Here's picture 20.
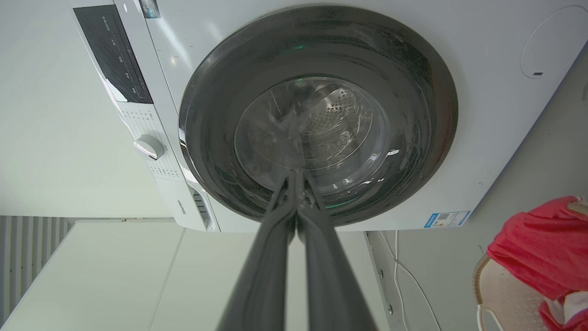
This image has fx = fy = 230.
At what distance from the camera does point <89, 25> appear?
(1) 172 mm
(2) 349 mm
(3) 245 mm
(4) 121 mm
2
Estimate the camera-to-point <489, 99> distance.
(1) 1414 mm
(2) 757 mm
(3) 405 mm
3
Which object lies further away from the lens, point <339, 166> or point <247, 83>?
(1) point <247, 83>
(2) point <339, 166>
2
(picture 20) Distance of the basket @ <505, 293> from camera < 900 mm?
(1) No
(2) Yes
2
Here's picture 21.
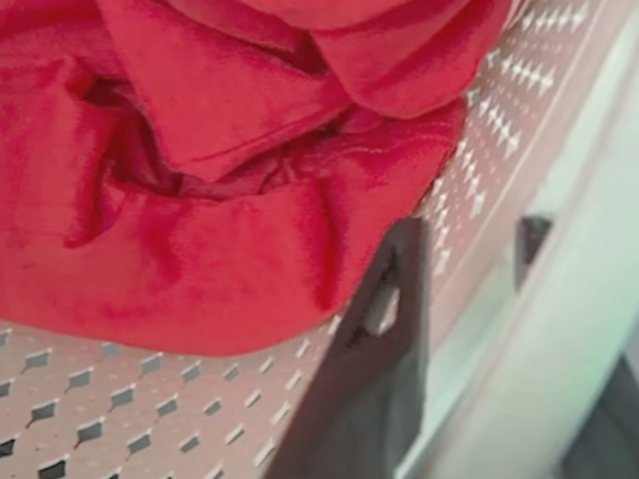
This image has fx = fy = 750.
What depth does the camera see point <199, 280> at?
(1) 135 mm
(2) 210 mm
2
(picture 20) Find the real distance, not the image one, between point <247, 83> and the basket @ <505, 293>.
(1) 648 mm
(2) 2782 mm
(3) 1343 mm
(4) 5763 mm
1
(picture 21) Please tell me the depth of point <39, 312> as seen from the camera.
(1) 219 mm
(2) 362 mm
1
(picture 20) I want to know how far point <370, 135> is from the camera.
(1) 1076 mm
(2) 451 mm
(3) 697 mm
2
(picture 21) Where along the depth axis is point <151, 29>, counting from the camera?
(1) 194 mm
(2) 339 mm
1
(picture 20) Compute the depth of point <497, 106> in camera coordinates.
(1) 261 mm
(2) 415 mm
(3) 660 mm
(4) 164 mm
2
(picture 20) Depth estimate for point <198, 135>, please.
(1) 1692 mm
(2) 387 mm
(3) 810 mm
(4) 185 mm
2
